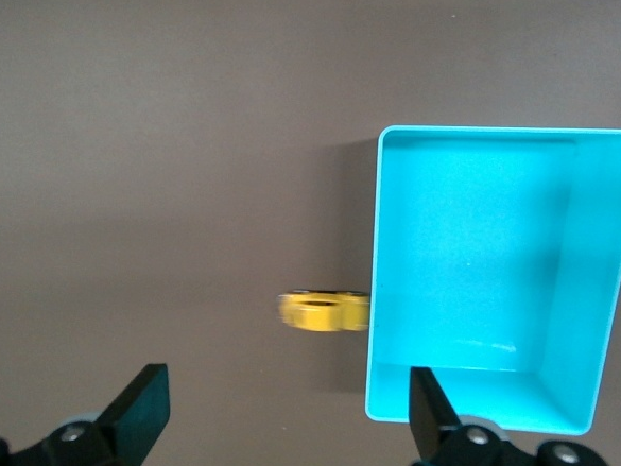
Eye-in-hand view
Prompt: For my depth test, please say which of the surface at (581, 236) and the surface at (293, 323) is the farther object. Return JSON.
Response: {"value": "surface at (293, 323)"}

Prompt: Check whether the distance from the camera to the surface at (247, 177) exceeds 9 inches. Return JSON.
Response: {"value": true}

Prompt: quick q: the surface at (484, 110) under 34 inches from the cam? Return JSON.
Response: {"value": true}

Prompt: Range to the surface at (141, 209)? Answer in inches. Return JSON.
Response: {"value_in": 21}

